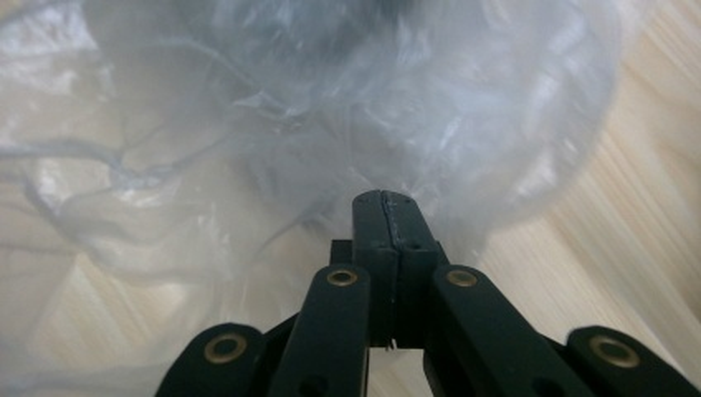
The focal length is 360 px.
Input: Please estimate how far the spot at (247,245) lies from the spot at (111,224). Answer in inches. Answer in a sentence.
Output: The actual distance between the spot at (247,245) and the spot at (111,224) is close to 1.8 inches.
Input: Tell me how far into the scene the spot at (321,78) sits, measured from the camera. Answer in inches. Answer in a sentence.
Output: In camera coordinates, the spot at (321,78) has a depth of 4.9 inches.
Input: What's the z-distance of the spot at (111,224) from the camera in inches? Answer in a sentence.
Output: From the lens, the spot at (111,224) is about 4.7 inches away.
